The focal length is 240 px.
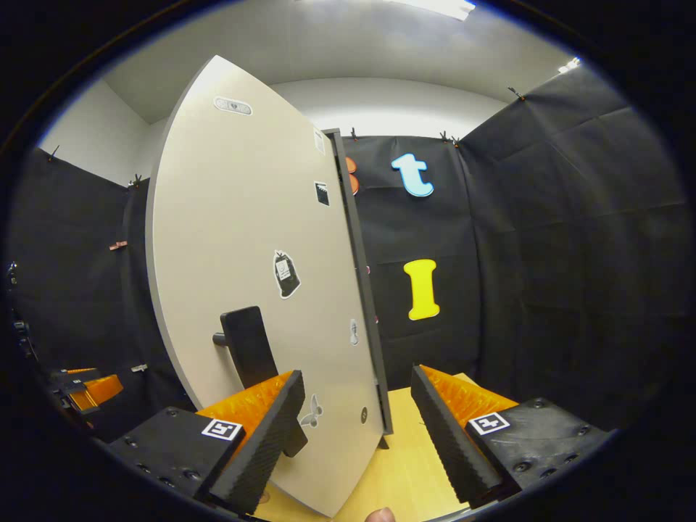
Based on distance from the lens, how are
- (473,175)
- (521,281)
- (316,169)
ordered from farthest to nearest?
(473,175) → (521,281) → (316,169)

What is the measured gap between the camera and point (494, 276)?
93.3 cm

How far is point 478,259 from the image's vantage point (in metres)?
1.031

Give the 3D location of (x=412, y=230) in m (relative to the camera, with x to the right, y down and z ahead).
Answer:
(0.289, -0.153, 1.005)

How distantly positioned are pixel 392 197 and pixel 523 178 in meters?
0.589

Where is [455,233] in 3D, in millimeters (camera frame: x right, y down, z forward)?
(511, -153, 1021)

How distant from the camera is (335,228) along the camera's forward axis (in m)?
0.391

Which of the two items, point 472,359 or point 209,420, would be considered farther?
point 472,359

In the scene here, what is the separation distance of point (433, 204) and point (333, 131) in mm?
719

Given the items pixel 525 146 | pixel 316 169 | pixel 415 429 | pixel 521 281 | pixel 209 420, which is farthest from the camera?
pixel 521 281

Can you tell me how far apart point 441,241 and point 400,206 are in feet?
0.871

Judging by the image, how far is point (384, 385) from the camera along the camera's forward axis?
0.440 meters

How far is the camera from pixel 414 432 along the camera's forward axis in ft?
1.609

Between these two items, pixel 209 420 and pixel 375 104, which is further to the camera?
pixel 375 104

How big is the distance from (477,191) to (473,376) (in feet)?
3.653

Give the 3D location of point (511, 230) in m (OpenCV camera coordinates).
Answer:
(0.684, -0.148, 0.800)

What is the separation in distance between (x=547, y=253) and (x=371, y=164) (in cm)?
85.8

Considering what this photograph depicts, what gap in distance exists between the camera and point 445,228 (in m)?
1.019

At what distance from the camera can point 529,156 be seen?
598 millimetres

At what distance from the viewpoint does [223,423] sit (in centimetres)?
6.0

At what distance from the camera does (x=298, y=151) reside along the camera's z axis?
31.7cm

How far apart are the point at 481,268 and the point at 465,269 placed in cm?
10.1

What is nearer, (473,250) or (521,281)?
(521,281)
